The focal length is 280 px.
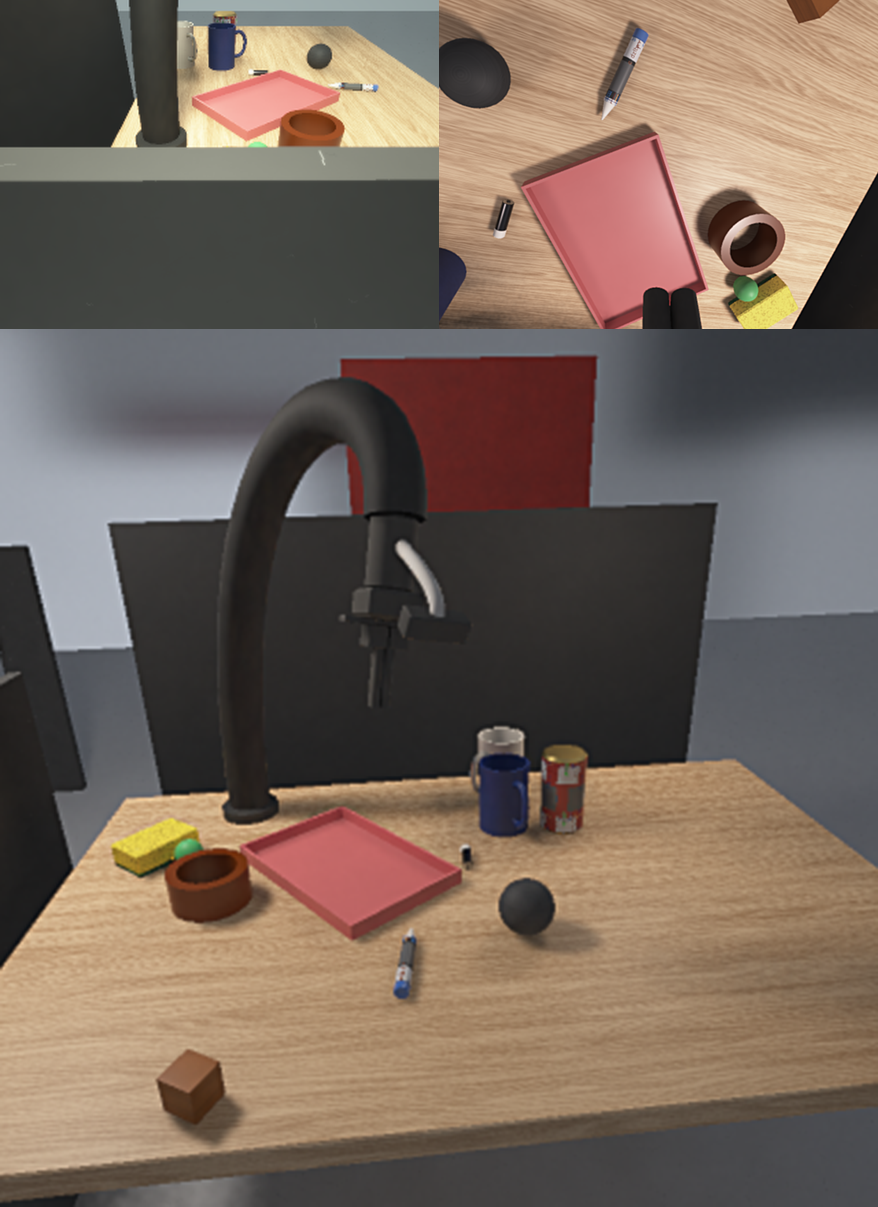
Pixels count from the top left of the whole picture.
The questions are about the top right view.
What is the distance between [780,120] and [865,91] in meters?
0.144

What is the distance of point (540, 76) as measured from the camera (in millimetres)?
324

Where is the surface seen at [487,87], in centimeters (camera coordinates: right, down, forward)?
(-16.3, -7.3, 26.3)

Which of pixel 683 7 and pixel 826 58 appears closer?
pixel 683 7

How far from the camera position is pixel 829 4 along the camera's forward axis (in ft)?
1.131

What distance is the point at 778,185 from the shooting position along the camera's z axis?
450 millimetres

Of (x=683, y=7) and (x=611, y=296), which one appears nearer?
(x=683, y=7)

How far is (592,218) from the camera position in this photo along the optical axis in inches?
15.22

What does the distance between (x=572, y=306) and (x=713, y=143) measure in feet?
1.080

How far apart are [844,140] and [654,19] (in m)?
0.346

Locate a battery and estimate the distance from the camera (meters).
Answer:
(503, 218), 0.346 meters

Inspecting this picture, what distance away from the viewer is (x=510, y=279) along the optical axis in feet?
1.268

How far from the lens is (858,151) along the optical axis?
1.536 ft

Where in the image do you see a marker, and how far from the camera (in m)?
[624, 69], 0.329 m

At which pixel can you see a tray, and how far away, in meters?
[618,229], 0.401 meters

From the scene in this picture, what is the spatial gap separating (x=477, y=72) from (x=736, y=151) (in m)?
0.329

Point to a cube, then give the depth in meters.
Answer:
[813, 0], 0.339 meters

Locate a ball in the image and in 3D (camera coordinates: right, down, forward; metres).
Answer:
(471,73), at (-0.169, -0.083, 0.251)

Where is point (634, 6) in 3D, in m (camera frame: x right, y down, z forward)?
(-0.028, -0.181, 0.328)

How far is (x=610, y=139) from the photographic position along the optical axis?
0.365 metres

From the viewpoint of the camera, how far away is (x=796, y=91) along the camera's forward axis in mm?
410

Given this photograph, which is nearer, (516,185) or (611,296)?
(516,185)
